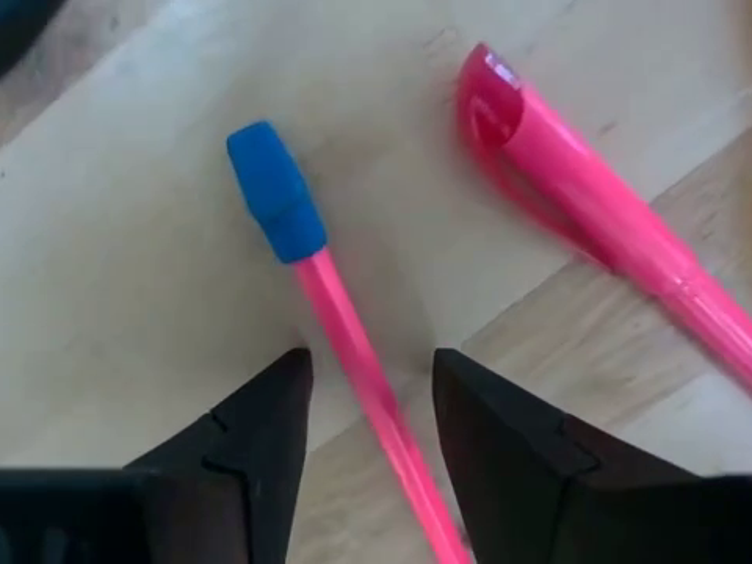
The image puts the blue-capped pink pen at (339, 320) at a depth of 9.3 cm.
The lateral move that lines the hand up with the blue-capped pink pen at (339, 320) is 0.8 cm left.
